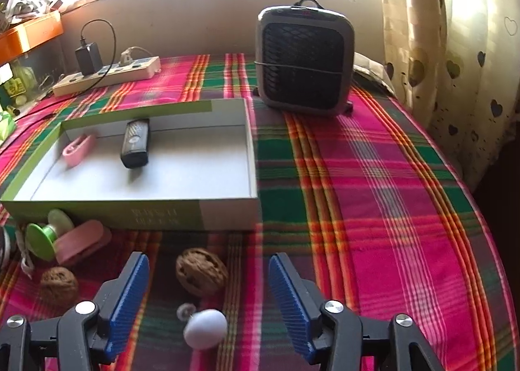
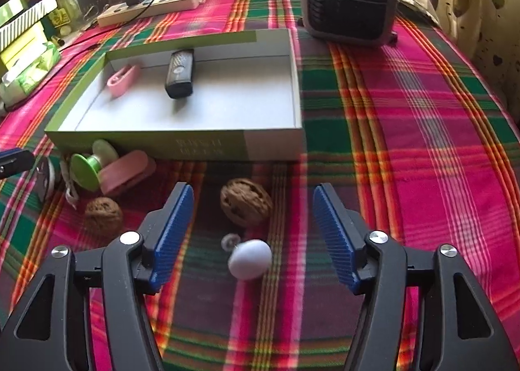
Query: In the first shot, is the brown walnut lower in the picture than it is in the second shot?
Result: yes
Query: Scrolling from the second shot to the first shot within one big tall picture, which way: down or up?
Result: up
